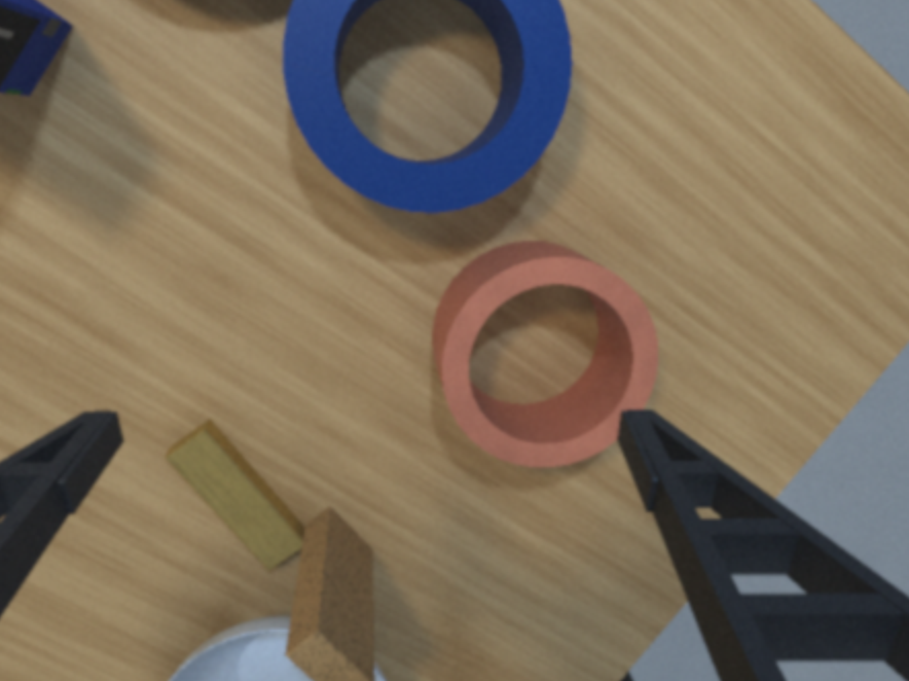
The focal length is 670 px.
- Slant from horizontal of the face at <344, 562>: 90 deg
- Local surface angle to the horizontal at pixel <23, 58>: 90 deg
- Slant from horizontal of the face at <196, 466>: 0 deg
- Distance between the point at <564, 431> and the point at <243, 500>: 16.5 cm
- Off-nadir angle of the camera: 19 deg
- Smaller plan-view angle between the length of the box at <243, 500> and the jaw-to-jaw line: 55 deg
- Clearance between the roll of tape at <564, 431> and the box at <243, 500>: 10.6 cm
